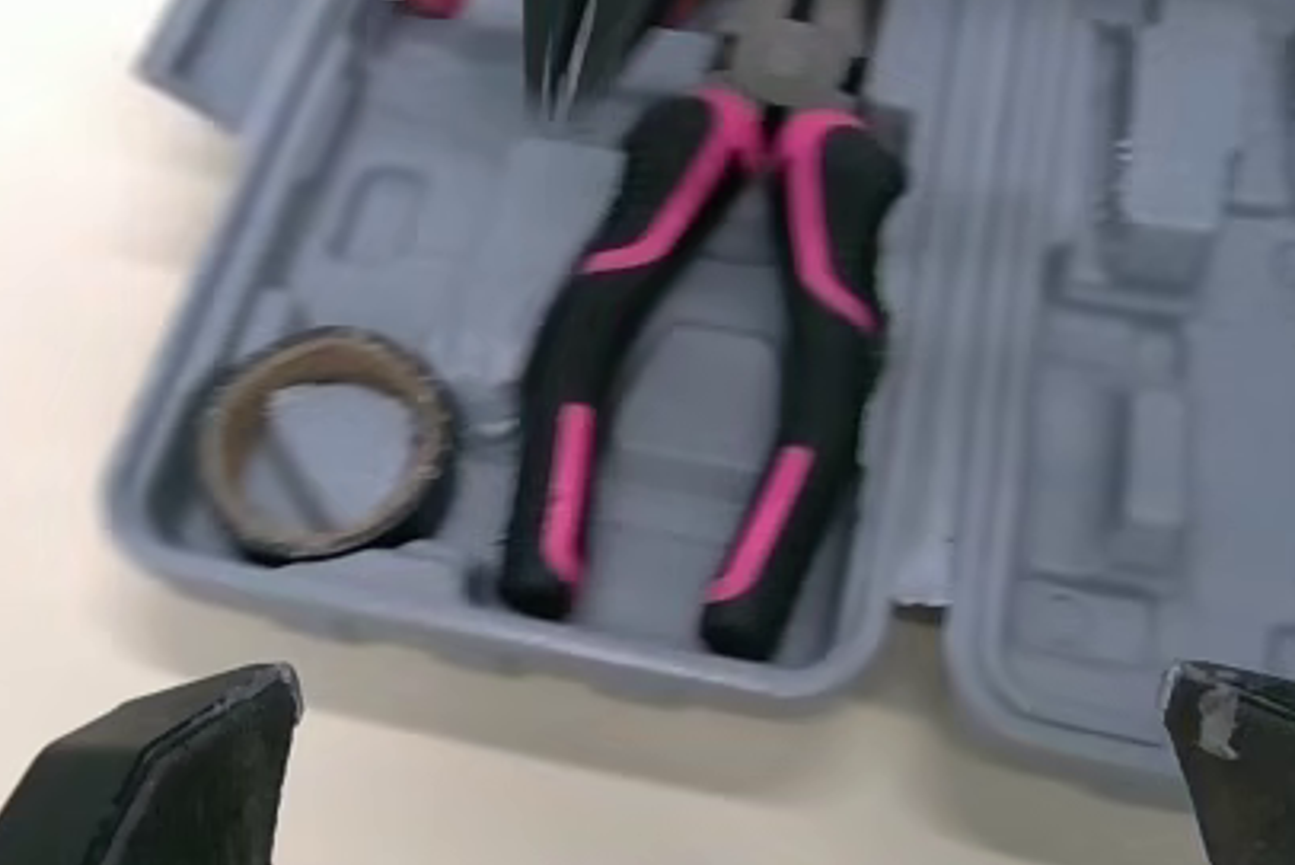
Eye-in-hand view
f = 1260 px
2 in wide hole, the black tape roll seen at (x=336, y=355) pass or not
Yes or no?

Yes.

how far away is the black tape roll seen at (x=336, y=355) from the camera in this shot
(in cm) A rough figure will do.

21 cm.

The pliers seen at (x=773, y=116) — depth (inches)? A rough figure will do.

9 in.

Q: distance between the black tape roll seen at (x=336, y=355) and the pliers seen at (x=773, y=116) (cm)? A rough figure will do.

9 cm.

